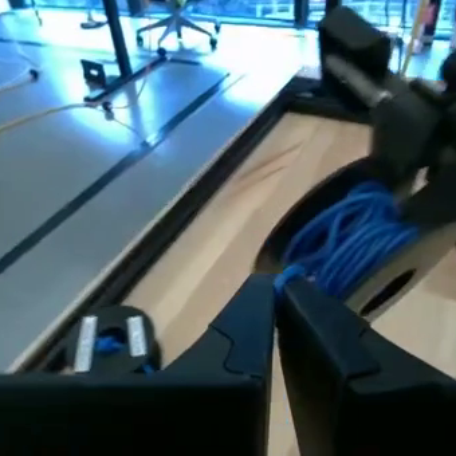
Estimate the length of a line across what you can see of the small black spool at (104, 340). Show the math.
Actual span ≈ 7.0 cm
Opposite edges: (67, 340), (156, 340)
Apparent span = 156 - 67 = 89 px
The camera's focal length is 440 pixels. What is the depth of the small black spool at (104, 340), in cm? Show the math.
Distance from the camera = focal length × actual span / apparent span = 440 × 7.0 / 89 = 34.6 cm
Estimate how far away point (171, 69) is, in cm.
312.1
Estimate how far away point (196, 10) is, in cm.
350.6
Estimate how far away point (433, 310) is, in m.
0.367
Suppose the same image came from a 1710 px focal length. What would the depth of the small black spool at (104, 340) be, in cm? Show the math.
Distance from the camera = focal length × actual span / apparent span = 1710 × 7.0 / 89 = 134.5 cm
